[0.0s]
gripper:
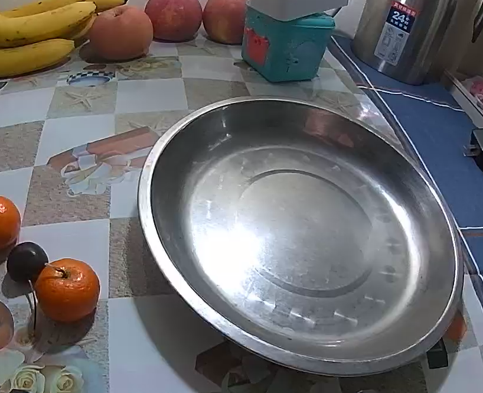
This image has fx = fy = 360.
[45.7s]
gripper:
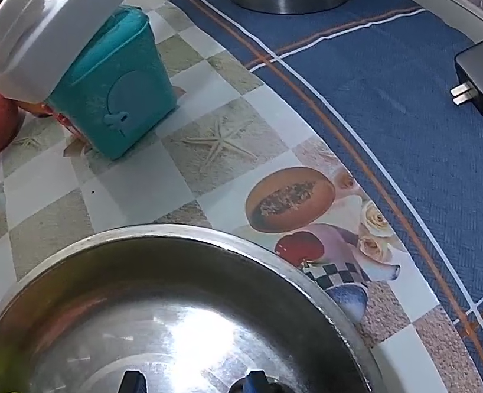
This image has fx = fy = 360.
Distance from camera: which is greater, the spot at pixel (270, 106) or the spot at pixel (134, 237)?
the spot at pixel (270, 106)
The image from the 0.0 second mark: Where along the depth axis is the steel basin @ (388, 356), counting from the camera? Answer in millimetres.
171 millimeters
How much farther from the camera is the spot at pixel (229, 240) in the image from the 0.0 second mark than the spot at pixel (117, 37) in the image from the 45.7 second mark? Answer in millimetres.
54 millimeters
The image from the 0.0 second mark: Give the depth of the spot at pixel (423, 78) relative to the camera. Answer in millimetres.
506 millimeters
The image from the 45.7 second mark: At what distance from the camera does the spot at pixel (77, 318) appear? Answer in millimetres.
182 millimeters
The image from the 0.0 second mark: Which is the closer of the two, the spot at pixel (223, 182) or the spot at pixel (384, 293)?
the spot at pixel (384, 293)
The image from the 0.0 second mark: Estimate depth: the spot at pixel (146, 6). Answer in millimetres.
425 millimeters
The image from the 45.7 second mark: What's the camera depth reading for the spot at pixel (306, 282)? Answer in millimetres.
149 millimeters
